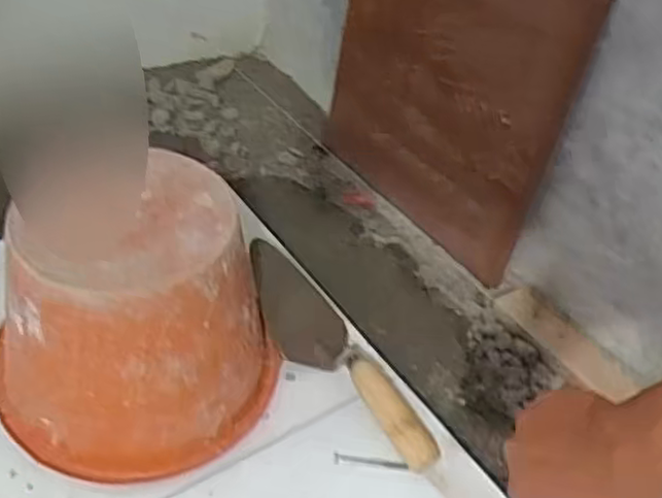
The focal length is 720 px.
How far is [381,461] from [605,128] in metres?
0.45

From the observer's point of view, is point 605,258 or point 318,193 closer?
point 605,258

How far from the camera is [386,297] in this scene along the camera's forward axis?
0.93m

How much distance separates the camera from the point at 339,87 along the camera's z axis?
1.18 metres

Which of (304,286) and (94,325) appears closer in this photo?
(94,325)

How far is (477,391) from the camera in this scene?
2.796ft

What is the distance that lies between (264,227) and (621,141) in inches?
17.57

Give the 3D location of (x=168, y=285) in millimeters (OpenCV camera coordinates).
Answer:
(-128, 28, 573)

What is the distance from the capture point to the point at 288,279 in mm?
831

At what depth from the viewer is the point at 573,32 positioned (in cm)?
84.2

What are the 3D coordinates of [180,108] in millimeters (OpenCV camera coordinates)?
(-265, -247, 1275)

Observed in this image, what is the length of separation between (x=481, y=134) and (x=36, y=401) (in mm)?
622

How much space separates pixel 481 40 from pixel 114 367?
59.0cm

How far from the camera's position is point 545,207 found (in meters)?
0.95

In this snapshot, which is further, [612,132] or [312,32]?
[312,32]

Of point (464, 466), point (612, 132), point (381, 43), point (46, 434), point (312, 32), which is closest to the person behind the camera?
point (46, 434)

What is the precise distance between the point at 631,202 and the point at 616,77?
144mm

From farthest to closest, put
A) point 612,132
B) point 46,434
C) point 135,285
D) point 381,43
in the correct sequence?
point 381,43, point 612,132, point 46,434, point 135,285

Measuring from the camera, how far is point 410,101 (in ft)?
3.42

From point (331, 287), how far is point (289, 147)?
0.36 metres

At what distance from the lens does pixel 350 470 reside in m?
0.69

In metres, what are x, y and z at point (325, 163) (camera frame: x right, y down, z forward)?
(-0.008, -0.140, 1.181)

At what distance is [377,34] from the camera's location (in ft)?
3.51
